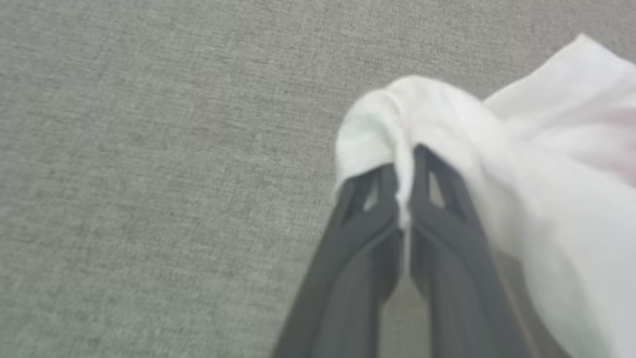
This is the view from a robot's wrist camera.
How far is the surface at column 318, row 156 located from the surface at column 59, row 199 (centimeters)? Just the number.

7.5

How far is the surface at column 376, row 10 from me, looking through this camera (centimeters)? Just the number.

22.0

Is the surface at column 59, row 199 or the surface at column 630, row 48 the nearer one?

surface at column 59, row 199

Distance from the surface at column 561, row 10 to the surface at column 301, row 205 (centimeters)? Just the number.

16.3

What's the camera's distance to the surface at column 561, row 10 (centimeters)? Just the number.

23.4

